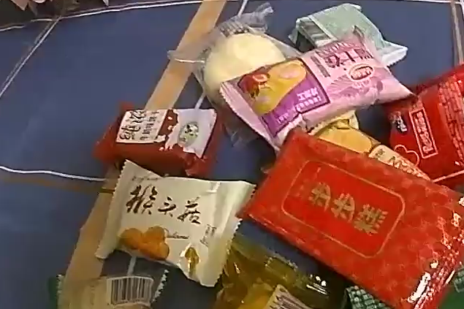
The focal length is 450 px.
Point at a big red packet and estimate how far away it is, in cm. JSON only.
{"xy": [396, 232], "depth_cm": 18.2}
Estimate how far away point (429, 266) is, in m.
0.171
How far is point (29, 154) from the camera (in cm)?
34.6
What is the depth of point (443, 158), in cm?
21.5
